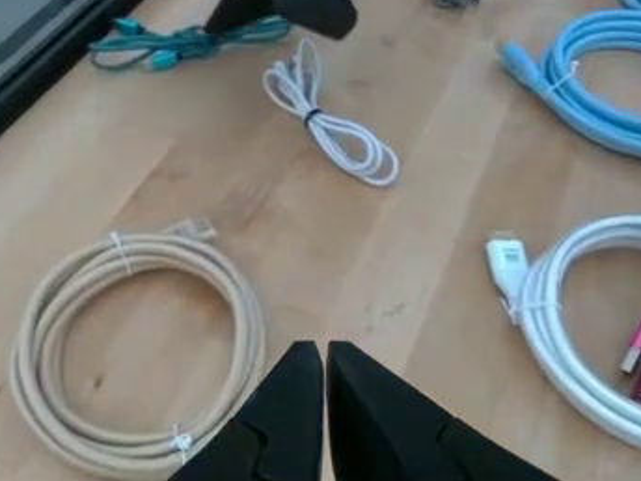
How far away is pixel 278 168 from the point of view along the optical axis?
1.259ft

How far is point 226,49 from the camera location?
45.4 cm

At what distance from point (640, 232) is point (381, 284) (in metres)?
0.139

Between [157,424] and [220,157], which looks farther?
[220,157]

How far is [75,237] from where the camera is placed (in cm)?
34.6

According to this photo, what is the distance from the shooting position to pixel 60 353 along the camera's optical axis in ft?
0.991

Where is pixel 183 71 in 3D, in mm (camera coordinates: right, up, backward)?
(-101, 124, -438)

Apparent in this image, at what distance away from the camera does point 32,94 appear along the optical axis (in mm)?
411

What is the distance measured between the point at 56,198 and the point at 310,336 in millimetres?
183

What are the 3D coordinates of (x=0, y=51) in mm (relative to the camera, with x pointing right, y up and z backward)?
(-1023, 607, -1846)

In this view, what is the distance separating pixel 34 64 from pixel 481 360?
35.5cm

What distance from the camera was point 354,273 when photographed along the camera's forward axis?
1.112 feet

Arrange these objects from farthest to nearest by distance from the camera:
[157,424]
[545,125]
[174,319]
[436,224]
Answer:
[545,125] → [436,224] → [174,319] → [157,424]

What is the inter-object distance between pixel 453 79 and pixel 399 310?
0.195 m

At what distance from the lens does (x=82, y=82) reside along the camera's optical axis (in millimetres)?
428

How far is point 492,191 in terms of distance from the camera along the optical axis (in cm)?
37.8

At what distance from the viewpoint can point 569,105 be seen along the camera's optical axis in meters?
0.406

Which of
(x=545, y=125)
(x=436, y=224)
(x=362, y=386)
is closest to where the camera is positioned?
(x=362, y=386)

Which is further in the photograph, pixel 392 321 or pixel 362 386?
pixel 392 321

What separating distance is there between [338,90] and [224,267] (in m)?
0.171

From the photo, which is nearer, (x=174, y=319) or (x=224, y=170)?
(x=174, y=319)

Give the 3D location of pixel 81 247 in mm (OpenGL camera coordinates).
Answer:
(-141, -4, -342)

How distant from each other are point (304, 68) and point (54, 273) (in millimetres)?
229
